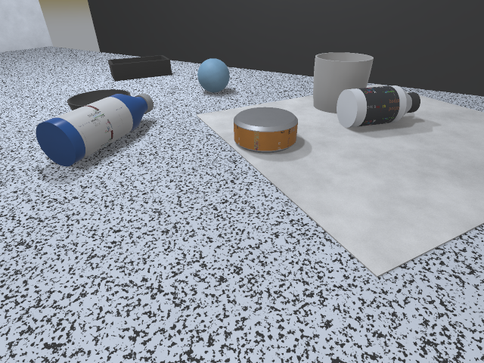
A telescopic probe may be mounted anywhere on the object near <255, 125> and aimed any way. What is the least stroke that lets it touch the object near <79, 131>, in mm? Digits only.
141
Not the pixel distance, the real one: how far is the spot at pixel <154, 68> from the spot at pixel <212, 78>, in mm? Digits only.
251
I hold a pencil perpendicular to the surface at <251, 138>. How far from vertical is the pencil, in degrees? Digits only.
90
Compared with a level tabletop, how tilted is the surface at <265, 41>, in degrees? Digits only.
90
